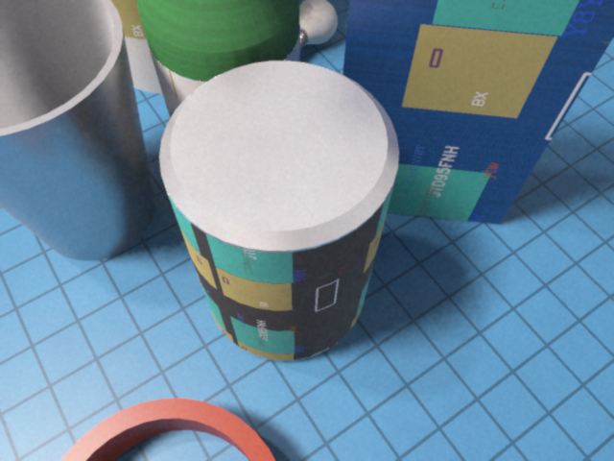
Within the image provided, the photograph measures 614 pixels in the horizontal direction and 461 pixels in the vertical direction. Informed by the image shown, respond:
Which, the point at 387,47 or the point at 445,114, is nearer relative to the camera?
the point at 387,47

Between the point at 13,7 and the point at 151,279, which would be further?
the point at 151,279

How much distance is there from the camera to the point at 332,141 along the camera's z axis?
0.547 ft

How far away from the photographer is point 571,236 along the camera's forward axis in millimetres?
278

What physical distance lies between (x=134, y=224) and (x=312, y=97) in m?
0.13

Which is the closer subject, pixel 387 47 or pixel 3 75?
pixel 387 47

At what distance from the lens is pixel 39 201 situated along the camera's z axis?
209 millimetres

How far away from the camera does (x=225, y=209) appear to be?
0.15m

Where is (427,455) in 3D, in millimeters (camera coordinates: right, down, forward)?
(49, 92, 225)

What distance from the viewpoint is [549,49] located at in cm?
18.5

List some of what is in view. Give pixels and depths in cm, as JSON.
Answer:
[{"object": "can", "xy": [281, 201], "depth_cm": 15.6}]

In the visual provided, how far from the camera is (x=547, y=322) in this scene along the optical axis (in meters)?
0.26

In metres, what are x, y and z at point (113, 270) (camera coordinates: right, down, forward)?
(-0.094, 0.019, 0.266)

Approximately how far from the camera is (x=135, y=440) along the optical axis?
0.729 ft

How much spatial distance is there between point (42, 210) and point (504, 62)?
0.598ft

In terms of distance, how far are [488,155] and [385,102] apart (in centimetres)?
5.4

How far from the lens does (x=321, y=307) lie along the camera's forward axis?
19.5cm
